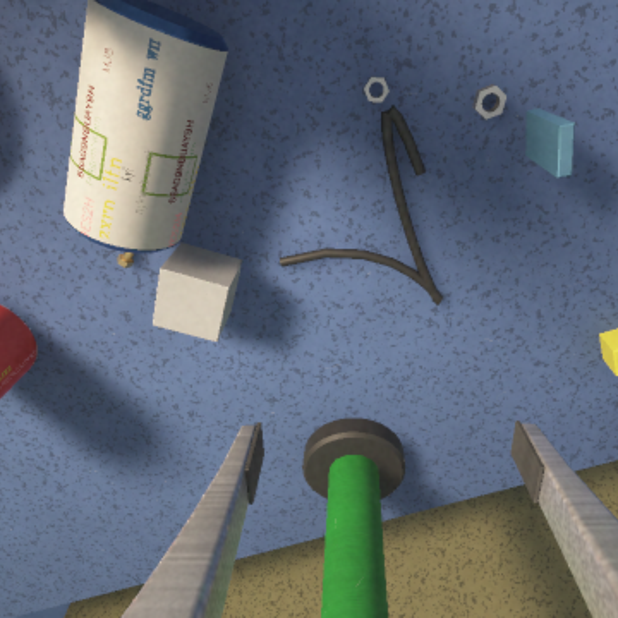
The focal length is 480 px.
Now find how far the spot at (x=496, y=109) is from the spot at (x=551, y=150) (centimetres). 5
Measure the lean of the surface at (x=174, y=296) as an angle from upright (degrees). 90
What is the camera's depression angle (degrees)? 60
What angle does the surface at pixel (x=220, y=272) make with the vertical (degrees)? 0
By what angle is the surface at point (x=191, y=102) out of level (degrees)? 55
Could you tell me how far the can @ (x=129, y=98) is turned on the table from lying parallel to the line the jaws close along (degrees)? 67
